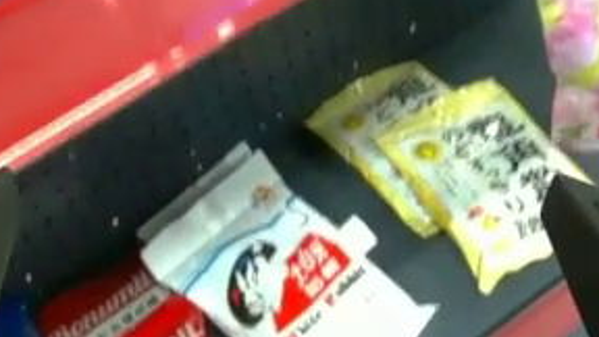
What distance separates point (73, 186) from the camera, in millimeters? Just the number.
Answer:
591
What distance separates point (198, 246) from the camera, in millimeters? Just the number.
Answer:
567
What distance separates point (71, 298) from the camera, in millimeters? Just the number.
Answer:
611
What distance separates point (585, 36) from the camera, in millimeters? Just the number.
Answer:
559
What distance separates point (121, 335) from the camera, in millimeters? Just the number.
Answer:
542
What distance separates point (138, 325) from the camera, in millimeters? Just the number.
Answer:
546
